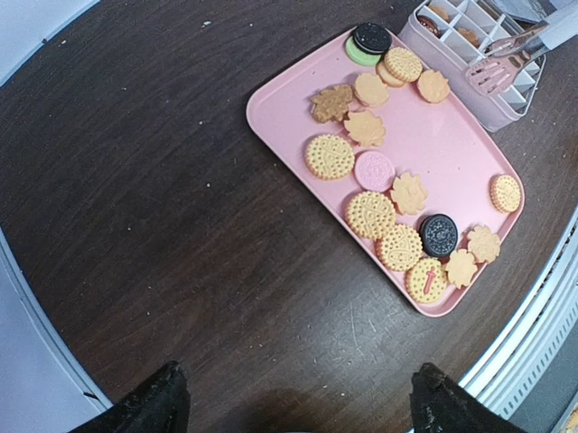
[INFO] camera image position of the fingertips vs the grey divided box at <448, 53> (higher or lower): lower
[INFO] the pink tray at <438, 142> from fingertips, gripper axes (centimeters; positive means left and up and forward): (-15.9, 4.5, 26.5)
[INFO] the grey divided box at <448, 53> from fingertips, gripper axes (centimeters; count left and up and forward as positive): (-16.8, 15.0, 27.3)
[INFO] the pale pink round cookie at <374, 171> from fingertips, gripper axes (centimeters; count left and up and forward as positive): (-7.4, 1.4, 23.1)
